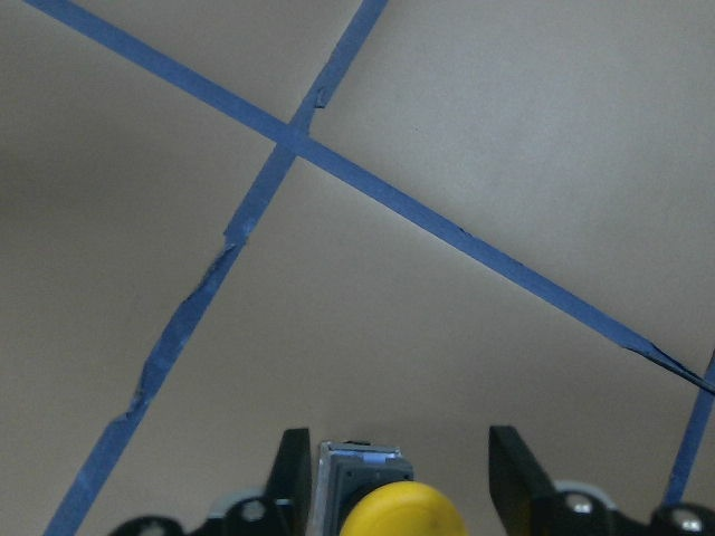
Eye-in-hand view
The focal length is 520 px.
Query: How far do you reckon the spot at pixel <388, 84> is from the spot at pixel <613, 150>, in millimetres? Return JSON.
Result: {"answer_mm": 120}
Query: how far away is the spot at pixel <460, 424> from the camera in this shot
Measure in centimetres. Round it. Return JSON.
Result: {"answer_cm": 23}
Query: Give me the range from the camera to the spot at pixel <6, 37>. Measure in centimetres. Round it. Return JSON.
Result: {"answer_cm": 20}
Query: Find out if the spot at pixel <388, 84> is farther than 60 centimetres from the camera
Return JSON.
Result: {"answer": false}
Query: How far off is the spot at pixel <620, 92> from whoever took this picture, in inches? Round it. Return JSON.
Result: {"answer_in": 11}
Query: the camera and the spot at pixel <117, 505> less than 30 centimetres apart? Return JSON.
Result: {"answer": true}
